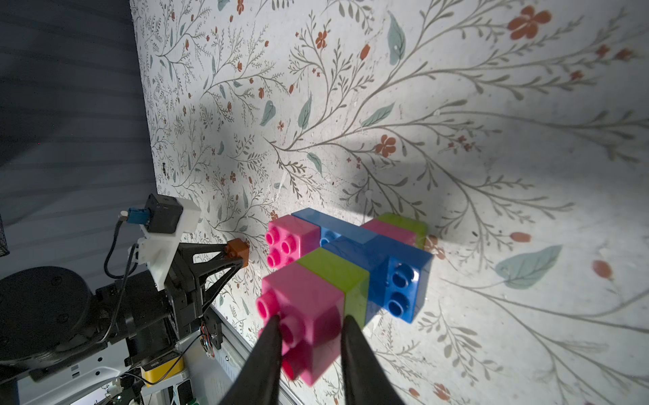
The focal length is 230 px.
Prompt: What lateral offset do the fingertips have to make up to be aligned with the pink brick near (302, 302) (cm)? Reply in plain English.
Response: 0.5 cm left.

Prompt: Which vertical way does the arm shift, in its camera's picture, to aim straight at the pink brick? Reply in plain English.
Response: Up, in the image.

